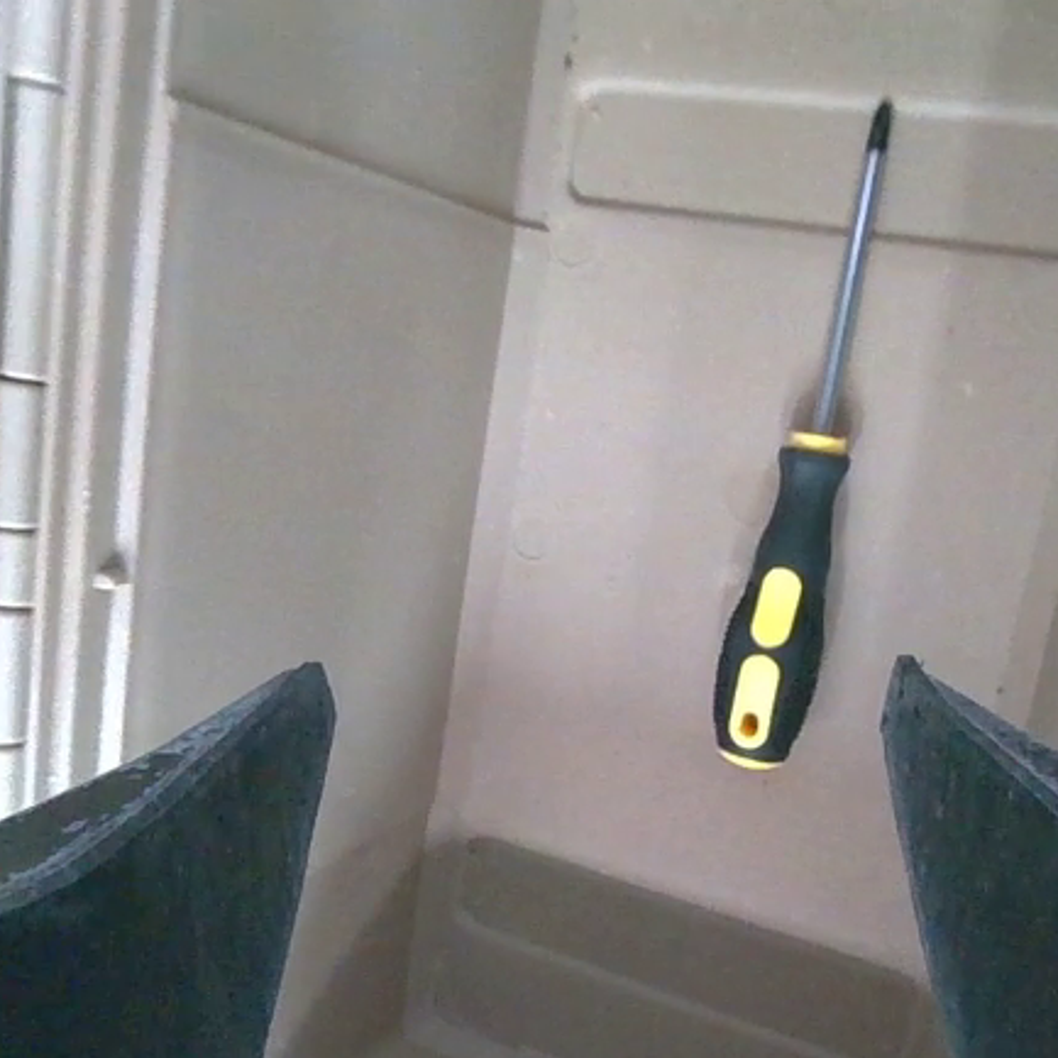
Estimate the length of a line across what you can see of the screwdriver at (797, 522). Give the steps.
Physical size ~ 20.2 cm
Endpoints: (748, 768), (881, 104)
Apparent size = sqrt((881 - 748)**2 + (768 - 104)**2) = 677 px
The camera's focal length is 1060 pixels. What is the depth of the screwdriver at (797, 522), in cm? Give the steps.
Depth = focal length * physical size / apparent size = 1060 * 20.2 / 677 = 31.6 cm
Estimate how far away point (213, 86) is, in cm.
22.1
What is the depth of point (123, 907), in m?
0.085
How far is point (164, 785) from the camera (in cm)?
9.8
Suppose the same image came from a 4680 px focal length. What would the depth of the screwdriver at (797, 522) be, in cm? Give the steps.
Depth = focal length * physical size / apparent size = 4680 * 20.2 / 677 = 139.6 cm
